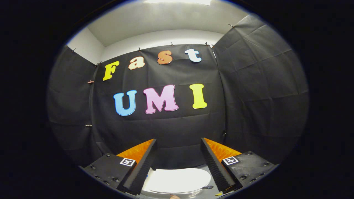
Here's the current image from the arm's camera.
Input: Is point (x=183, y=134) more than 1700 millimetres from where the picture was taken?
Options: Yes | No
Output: No
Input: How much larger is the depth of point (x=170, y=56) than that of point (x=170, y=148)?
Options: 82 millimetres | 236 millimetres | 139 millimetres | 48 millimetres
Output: 236 millimetres
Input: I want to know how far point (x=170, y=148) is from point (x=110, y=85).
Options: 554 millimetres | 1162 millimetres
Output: 1162 millimetres
